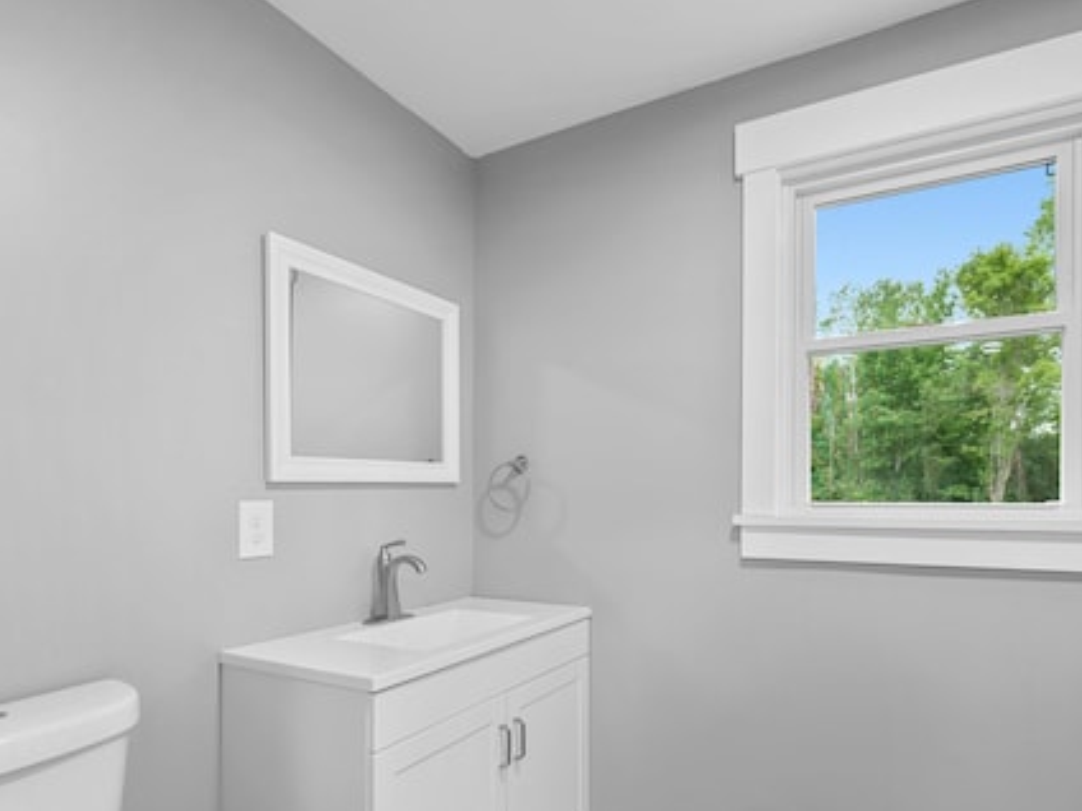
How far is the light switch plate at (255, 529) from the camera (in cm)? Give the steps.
Edge pixels: (254, 499), (254, 559)
Actual size ≈ 14.3 cm
Apparent size = 559 - 499 = 60 px
Focal length ≈ 670 px
Distance from the camera = focal length * actual size / apparent size = 670 * 14.3 / 60 = 159.7 cm
